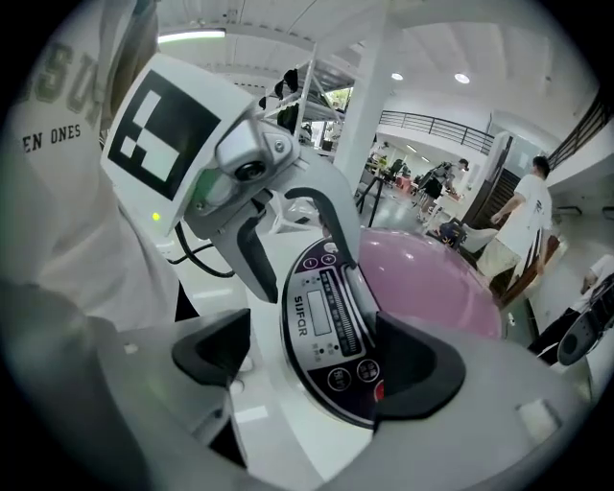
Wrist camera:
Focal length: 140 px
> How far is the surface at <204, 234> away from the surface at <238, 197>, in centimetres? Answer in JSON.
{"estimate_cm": 4.9}
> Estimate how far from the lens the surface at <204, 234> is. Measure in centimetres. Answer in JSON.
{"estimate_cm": 11.5}
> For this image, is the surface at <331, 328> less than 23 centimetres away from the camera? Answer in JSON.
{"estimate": true}
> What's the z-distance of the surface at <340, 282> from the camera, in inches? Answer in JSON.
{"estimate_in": 5.3}
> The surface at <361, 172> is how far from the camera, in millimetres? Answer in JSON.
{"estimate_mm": 1377}
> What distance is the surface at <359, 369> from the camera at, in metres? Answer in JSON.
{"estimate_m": 0.078}
